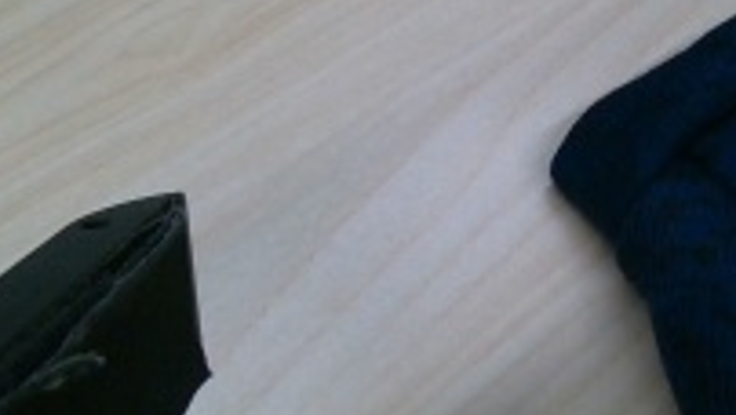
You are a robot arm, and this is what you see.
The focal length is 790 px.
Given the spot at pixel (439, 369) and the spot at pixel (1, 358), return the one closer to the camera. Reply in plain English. Of the spot at pixel (1, 358) and the spot at pixel (439, 369), the one nearer the lens is the spot at pixel (1, 358).
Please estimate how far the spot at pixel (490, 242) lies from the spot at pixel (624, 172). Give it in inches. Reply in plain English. The direct distance between the spot at pixel (490, 242) and the spot at pixel (624, 172) works out to 1.3 inches.
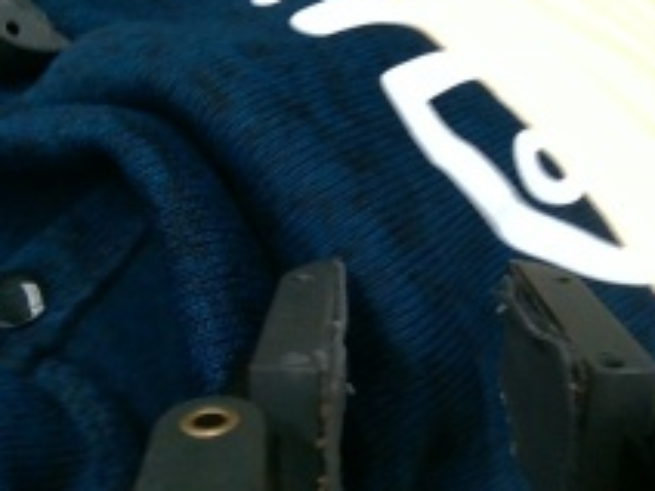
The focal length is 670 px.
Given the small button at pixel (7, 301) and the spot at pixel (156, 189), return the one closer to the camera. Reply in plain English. Of the spot at pixel (156, 189) and the small button at pixel (7, 301), the one nearer the lens is the spot at pixel (156, 189).
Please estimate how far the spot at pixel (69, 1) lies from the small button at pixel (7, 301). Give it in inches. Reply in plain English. The direct distance between the spot at pixel (69, 1) and the small button at pixel (7, 301) works out to 3.3 inches.
